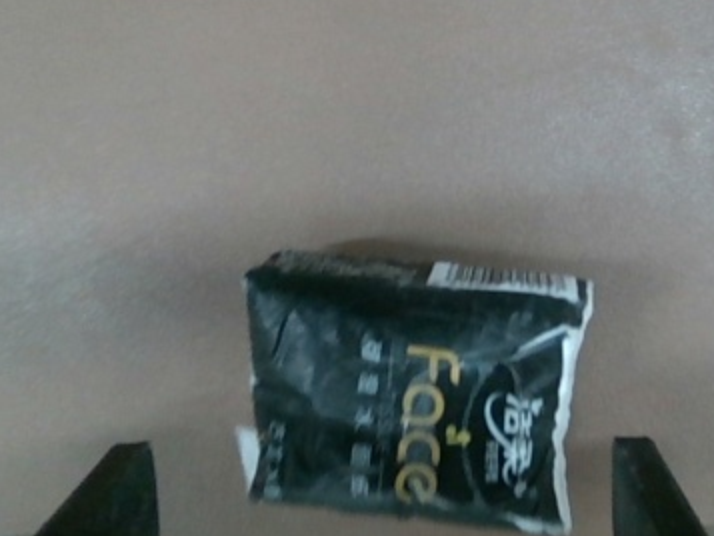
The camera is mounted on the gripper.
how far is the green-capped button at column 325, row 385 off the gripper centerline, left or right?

This photo doesn't show any green-capped button.

State the distance between the gripper fingertips and the black wrapper at column 415, row 395.

1.6 cm

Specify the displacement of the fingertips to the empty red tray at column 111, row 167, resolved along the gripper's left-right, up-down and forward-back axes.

I can't find the empty red tray in this picture.

